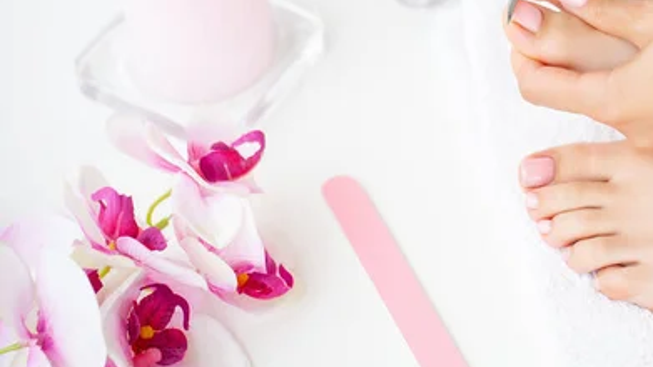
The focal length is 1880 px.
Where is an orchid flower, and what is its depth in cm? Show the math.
Pixel: (197, 174)
Edge pixels: (112, 119), (246, 207)
Size in the image = √((246 − 112)² + (207 − 119)²) = 160 px
Physical size ≈ 6.8 cm
Depth = focal length × physical size ÷ size in the image = 1880 × 6.8 ÷ 160 = 79.9 cm
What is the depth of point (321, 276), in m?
0.815
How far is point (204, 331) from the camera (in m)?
0.788
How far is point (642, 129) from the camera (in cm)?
81.1
